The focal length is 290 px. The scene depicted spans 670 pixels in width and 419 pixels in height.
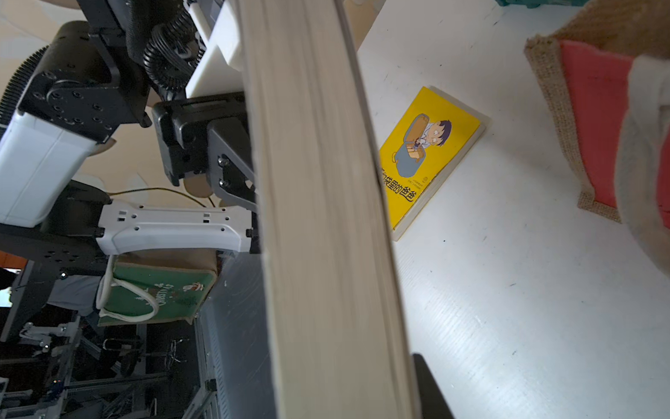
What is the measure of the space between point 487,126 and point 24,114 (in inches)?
19.14

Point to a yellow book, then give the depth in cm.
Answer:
(428,154), 42.5 cm

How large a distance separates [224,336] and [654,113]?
2.762ft

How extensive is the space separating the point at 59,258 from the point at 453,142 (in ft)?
1.785

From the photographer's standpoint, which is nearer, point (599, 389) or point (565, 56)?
point (565, 56)

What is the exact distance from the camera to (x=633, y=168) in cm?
12.0

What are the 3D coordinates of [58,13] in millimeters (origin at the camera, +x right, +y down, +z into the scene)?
(-454, -301, 523)

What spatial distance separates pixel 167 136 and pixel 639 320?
419 mm

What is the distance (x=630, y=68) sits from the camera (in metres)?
0.095

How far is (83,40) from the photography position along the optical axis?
26.8 centimetres

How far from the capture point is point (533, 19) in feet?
1.194

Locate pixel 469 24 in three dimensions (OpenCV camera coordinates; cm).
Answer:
(21.8, -27.7, 44.3)

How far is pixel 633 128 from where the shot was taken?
109 millimetres

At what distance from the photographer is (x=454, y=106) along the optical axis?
41.3 cm

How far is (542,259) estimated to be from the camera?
11.65 inches

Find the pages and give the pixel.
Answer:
[327,225]

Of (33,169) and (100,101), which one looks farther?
(33,169)

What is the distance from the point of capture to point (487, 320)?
32.4 centimetres

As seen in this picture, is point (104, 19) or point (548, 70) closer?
point (548, 70)
